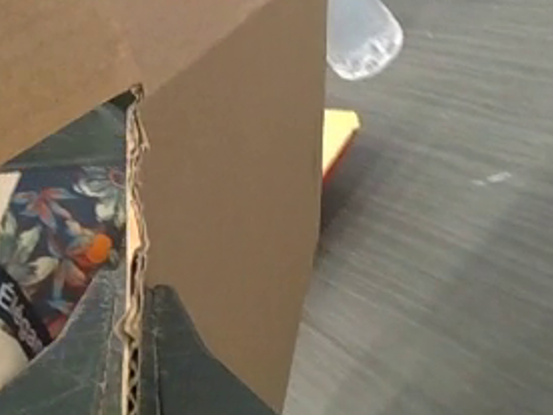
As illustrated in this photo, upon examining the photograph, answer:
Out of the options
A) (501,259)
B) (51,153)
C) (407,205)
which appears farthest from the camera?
(407,205)

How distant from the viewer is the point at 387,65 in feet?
2.192

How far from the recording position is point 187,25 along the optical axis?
175 millimetres

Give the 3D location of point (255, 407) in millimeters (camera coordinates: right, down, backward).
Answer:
(-3, 22, -88)

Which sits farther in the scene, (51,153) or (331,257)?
(331,257)

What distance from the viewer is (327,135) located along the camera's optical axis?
1.851ft

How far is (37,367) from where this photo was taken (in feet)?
0.306

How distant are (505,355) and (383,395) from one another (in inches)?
2.88

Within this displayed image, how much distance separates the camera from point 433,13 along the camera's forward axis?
67.3cm

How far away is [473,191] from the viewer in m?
0.531

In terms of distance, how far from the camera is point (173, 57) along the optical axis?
0.169 meters

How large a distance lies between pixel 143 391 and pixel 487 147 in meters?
0.487

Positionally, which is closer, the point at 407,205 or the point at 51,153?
the point at 51,153

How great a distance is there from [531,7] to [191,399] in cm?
58.0

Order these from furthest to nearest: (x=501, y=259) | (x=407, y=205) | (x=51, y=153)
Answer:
(x=407, y=205), (x=501, y=259), (x=51, y=153)

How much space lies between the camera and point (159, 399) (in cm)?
8.6

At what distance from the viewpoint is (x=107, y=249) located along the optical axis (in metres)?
0.656

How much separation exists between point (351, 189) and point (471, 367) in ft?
0.606

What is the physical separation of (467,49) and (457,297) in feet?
0.726

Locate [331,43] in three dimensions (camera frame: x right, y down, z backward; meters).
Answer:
(0.043, -0.135, -0.659)

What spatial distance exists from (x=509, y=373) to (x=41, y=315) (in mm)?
362

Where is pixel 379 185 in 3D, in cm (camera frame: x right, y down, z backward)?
(7.2, -1.6, -58.6)
